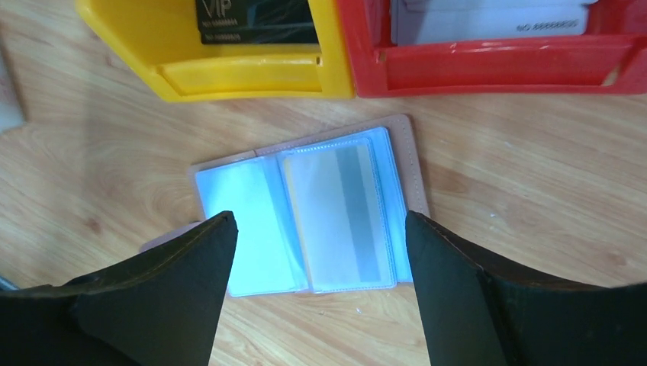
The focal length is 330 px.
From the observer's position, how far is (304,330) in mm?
240

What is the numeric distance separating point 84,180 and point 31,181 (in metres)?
0.066

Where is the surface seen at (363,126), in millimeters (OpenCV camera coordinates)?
(26, -32, 196)

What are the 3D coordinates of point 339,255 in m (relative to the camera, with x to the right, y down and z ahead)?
(0.012, 0.047, 0.207)

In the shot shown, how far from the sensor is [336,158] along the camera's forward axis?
7.72 inches

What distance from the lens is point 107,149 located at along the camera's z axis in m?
0.262

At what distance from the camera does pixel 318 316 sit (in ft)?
0.766

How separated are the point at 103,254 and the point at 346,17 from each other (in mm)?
289

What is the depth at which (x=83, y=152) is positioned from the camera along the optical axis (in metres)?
0.271

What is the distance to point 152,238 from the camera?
266 mm

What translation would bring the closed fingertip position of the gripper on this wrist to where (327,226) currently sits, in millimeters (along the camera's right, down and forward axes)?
(11, 11, 57)

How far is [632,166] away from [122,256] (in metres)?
0.355

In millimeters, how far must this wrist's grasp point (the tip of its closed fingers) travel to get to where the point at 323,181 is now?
56

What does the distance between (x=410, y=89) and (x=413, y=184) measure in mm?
62

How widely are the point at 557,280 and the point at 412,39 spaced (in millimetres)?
140

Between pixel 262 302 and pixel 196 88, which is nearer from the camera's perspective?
pixel 196 88

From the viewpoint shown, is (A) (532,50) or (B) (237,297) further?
(B) (237,297)

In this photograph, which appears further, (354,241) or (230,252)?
(354,241)

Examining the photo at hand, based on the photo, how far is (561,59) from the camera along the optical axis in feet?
0.421

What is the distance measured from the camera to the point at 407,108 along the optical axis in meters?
0.187

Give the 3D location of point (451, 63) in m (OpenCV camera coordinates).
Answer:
(0.056, -0.050, 0.139)

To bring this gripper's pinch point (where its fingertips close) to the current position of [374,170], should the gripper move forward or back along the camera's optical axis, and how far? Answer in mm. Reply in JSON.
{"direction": "forward", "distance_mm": 41}

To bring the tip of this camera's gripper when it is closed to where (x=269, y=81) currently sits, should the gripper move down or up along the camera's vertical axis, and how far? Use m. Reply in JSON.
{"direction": "up", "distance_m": 0.070}

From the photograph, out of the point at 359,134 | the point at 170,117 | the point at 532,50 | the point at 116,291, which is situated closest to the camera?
the point at 116,291

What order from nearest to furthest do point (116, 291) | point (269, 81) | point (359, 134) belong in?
1. point (116, 291)
2. point (269, 81)
3. point (359, 134)

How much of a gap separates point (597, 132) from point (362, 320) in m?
0.174

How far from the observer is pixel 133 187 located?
26.1 cm
